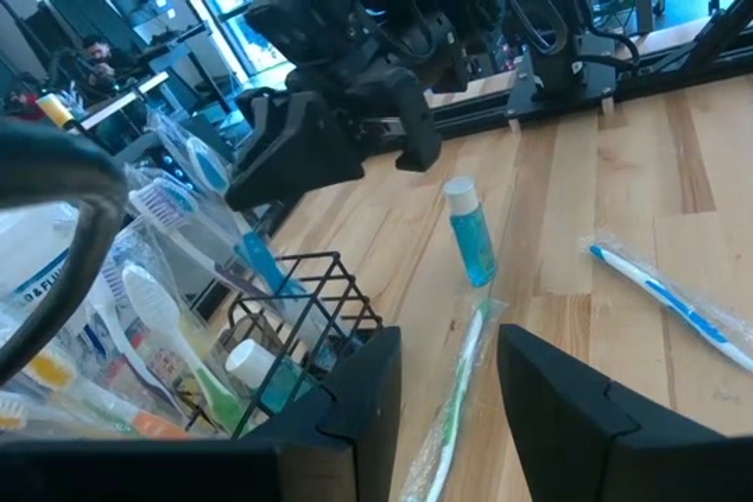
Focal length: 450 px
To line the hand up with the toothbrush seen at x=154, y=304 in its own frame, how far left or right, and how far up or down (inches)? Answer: Left: 4.5 in; down: 1.0 in.
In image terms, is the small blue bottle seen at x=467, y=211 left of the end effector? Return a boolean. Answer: False
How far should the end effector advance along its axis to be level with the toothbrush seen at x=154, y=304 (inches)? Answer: 2.6 in.
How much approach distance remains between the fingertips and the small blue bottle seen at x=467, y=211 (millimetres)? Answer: 228 mm.
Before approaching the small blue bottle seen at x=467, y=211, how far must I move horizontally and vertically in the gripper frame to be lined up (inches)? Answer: Right: 1.2 in; down: 1.1 in.
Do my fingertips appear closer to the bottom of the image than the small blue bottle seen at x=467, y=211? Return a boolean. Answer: True.
